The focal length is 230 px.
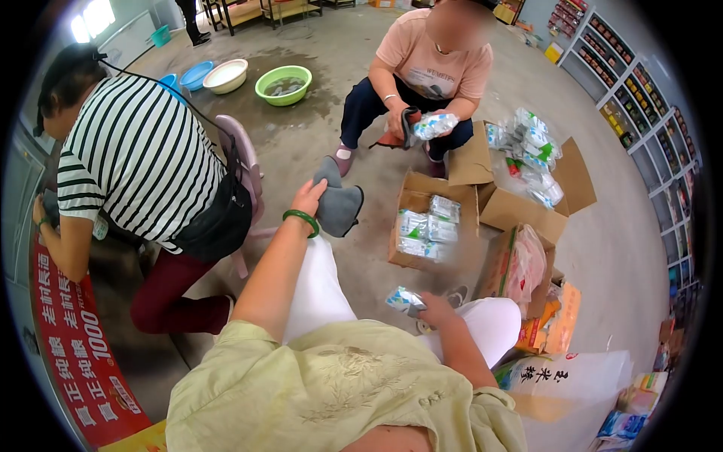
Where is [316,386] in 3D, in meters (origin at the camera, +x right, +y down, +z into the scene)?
(-0.042, 0.176, 0.208)

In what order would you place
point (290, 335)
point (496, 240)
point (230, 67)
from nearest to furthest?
point (290, 335) < point (496, 240) < point (230, 67)

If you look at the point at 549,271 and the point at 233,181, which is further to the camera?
the point at 549,271

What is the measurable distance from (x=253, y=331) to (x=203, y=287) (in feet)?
2.568

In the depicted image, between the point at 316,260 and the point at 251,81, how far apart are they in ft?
4.855

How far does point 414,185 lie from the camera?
0.998m

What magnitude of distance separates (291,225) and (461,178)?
30.33 inches

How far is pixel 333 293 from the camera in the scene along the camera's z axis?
500 millimetres

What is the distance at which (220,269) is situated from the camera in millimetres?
828

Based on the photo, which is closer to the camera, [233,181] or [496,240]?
[233,181]

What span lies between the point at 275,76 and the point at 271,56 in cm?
52.0

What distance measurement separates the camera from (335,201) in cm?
49.9

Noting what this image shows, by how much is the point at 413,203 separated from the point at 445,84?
1.796 ft

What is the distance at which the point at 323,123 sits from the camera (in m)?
1.152

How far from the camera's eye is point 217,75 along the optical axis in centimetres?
112.0

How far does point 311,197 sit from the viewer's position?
0.464 meters

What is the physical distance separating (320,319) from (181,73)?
2284mm

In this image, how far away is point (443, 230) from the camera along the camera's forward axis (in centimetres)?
98.5

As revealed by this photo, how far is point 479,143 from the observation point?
914mm

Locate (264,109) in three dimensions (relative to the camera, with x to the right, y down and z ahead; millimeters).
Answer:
(-543, -713, 1204)

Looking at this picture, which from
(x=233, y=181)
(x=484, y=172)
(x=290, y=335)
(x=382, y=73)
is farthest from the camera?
(x=484, y=172)

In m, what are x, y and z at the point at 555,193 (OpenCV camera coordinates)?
(0.988, -0.163, 0.810)

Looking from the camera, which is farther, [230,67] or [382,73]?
[230,67]
